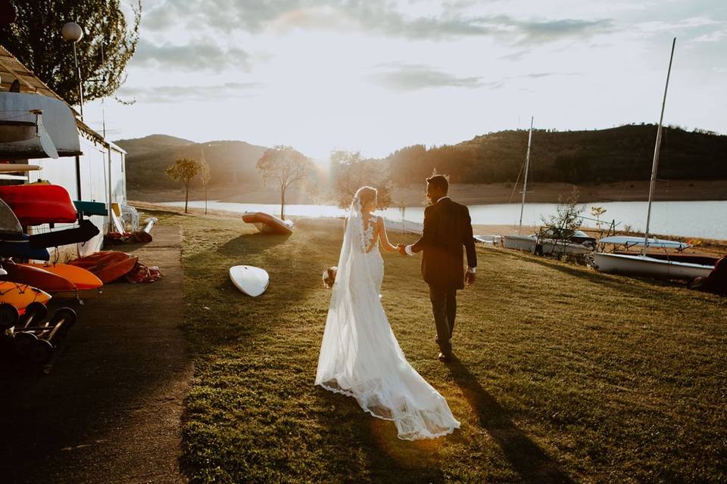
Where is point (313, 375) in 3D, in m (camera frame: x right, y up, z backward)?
(-0.64, -1.69, -5.02)

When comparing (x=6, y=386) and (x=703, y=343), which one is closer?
(x=6, y=386)

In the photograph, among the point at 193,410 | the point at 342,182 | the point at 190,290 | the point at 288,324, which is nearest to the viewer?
the point at 193,410

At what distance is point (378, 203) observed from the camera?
103 ft

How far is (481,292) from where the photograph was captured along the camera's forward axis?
421 inches

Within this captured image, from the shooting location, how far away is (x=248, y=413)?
404 cm

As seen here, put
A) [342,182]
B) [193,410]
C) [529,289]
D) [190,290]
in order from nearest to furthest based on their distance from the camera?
[193,410] < [190,290] < [529,289] < [342,182]

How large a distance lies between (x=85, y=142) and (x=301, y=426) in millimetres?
11773

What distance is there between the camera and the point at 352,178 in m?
33.1

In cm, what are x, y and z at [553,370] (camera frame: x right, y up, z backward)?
(273, -185, -568)

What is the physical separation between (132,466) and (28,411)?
1.51 meters

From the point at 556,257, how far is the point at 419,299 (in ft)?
56.3

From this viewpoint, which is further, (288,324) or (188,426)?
(288,324)

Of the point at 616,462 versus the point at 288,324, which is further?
the point at 288,324

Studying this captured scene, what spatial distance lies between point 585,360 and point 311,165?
3249cm

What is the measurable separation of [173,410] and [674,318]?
1032 cm

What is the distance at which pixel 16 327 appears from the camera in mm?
5027

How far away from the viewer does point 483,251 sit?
63.5 feet

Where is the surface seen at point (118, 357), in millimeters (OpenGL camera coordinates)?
(-3148, -1484, -5094)

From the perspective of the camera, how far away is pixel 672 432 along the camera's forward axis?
4.27m

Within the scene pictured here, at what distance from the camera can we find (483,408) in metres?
4.49

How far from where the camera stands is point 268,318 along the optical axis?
23.3 feet

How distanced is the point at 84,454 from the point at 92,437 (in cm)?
24
